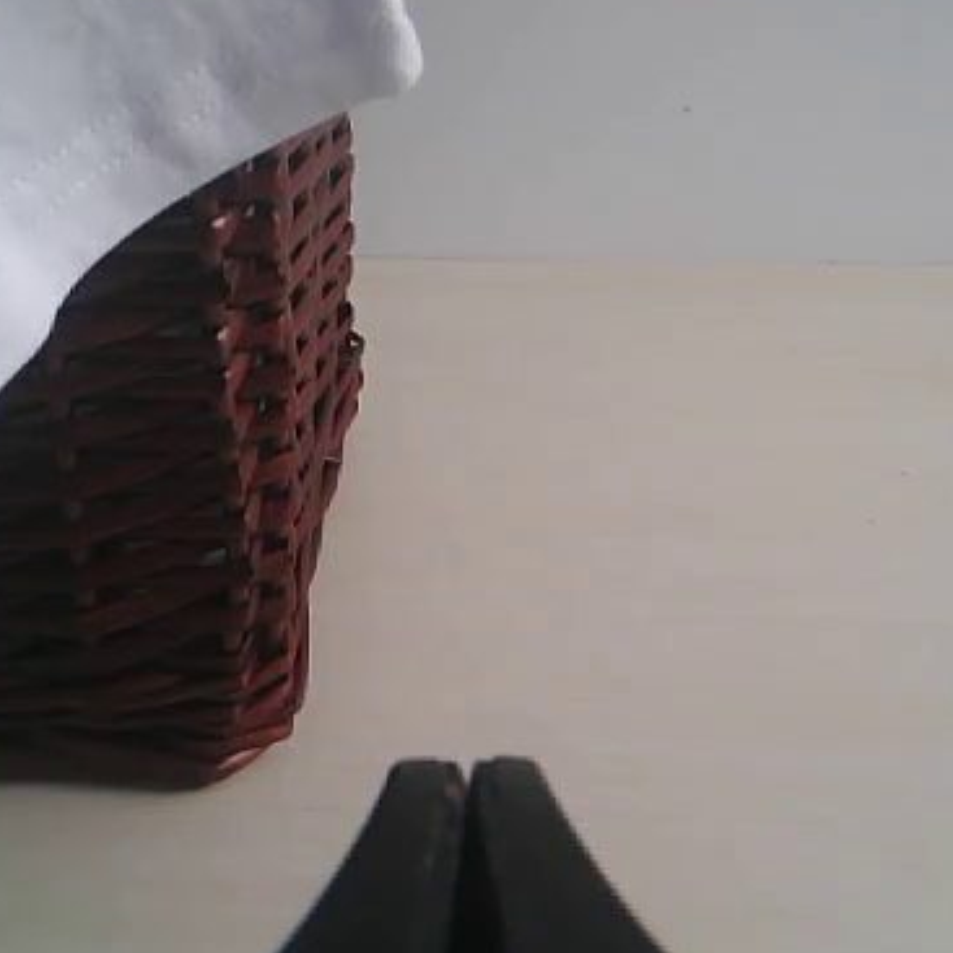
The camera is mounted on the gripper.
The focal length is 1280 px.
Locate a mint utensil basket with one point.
I can't find the mint utensil basket in this picture.
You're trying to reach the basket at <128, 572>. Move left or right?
left
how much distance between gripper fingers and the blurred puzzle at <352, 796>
I can't tell, because I don't see any blurred puzzle.
